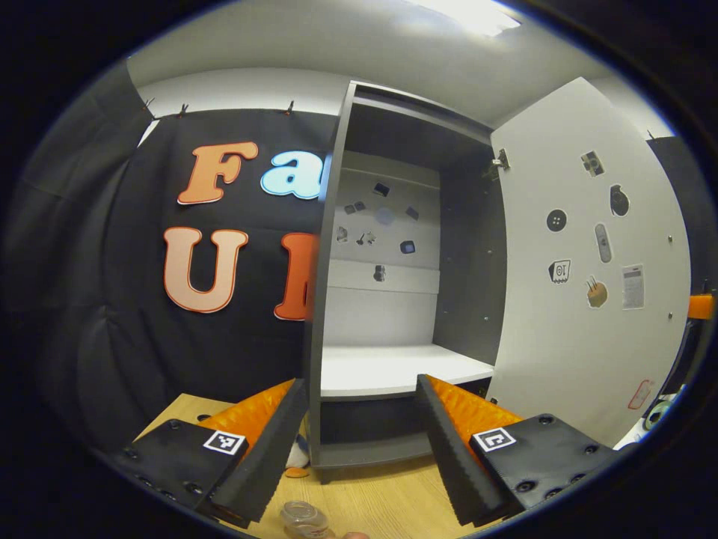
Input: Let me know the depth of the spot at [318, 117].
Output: 80.3 centimeters
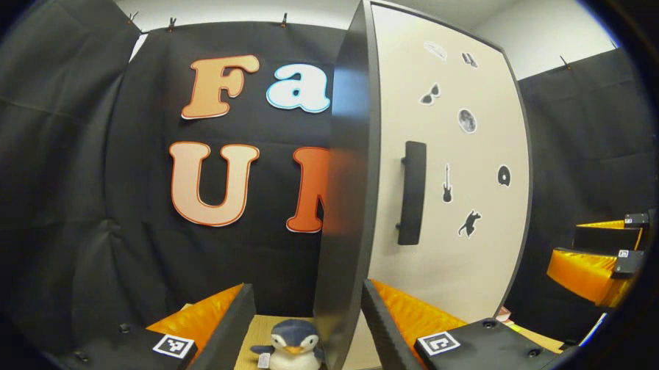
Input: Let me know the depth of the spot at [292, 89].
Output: 75.0 centimeters
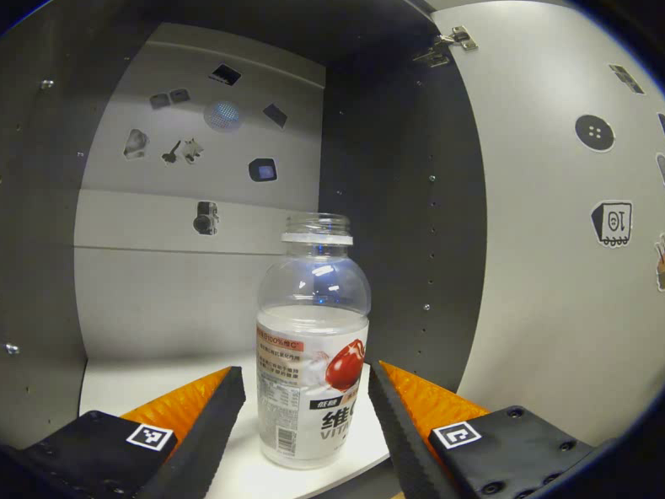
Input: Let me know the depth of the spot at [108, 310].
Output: 22.4 centimeters
